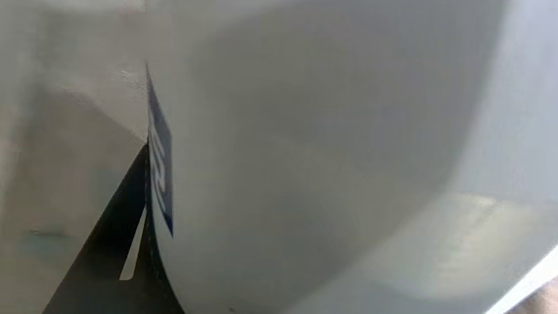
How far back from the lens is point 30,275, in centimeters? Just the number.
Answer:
23.6
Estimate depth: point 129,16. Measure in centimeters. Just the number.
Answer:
32.5
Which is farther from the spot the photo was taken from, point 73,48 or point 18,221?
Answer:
point 73,48
